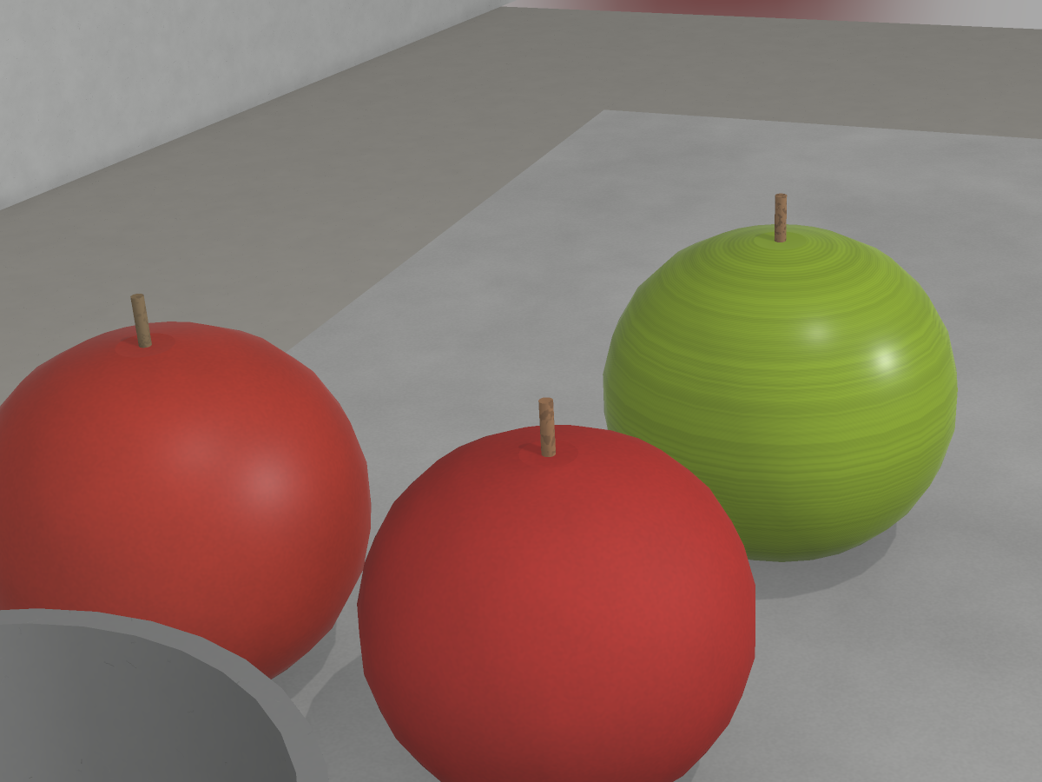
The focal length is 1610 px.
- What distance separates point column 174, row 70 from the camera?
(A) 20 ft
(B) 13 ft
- B
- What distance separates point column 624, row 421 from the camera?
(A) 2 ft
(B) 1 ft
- B
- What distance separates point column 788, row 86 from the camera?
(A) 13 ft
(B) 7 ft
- A
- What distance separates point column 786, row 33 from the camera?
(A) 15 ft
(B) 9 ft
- A
